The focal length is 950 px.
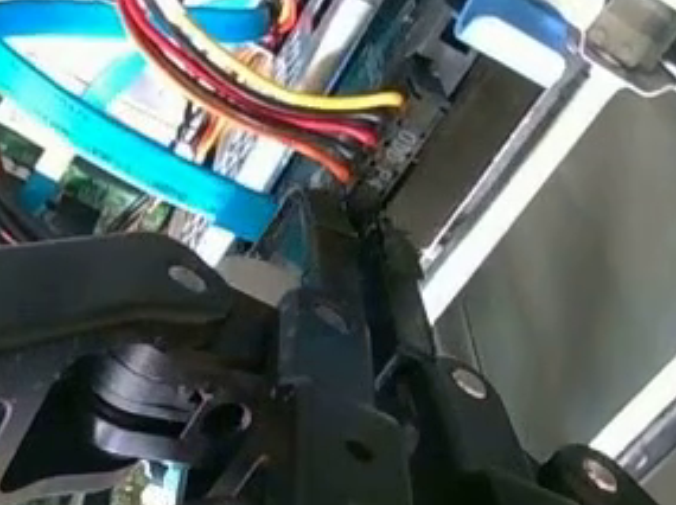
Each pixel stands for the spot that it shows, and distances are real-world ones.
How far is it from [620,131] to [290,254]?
6.20 inches

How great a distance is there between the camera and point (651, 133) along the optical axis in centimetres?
25.0

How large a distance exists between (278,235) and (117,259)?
0.04m

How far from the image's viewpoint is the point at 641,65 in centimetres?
15.6

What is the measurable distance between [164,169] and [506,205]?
2.30 inches

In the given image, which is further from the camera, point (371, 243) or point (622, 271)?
point (622, 271)

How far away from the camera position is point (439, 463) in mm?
111

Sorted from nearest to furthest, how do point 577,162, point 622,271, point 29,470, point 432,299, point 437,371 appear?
point 29,470
point 437,371
point 432,299
point 622,271
point 577,162

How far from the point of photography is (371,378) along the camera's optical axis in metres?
0.11

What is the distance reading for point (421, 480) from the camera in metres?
0.11

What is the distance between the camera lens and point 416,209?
0.17 metres

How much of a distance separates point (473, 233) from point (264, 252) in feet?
0.13

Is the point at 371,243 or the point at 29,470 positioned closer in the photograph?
the point at 29,470

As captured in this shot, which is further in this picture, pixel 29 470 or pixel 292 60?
pixel 292 60

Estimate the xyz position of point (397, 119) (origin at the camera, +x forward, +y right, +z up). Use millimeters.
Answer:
(152, 9, 21)

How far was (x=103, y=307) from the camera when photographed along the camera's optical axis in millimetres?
97

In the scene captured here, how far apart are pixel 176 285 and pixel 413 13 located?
6.8cm

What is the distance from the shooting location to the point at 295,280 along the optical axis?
0.13 m

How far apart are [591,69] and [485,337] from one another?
148 millimetres

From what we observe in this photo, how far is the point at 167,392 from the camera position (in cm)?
10.6

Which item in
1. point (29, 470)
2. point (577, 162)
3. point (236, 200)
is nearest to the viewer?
point (29, 470)

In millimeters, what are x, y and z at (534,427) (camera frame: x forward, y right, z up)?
(245, 51, -46)

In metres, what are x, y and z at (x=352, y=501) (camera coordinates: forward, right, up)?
(0.082, 0.001, -0.022)
